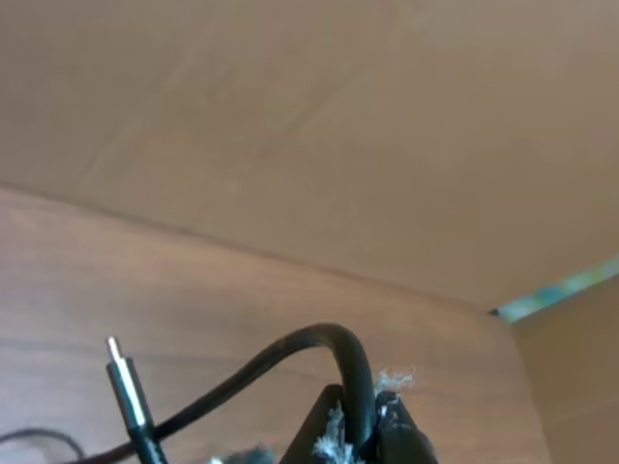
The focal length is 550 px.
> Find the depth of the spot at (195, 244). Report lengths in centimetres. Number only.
73.2
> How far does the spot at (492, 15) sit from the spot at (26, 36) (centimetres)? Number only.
39.4
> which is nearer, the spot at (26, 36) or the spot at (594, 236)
spot at (26, 36)
